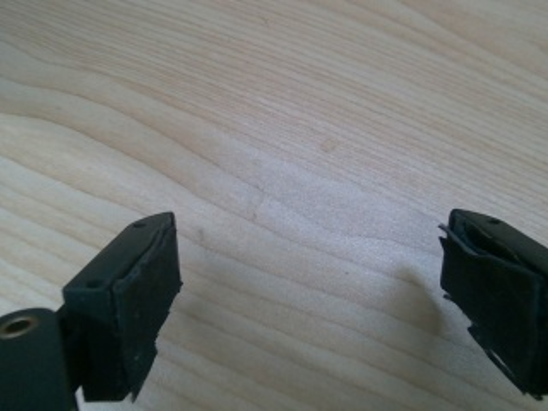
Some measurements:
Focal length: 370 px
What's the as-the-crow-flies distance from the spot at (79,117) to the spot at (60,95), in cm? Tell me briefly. ~1.5 cm
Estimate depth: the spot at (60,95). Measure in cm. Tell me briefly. Looks like 14.2 cm.
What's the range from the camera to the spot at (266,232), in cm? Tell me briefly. Roughly 11.7 cm from the viewpoint.
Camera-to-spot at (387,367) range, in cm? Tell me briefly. Looks like 10.0 cm.
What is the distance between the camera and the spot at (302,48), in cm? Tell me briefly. Estimated at 15.1 cm.
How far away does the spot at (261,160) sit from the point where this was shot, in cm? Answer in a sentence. The depth is 12.8 cm.
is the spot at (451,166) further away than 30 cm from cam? no
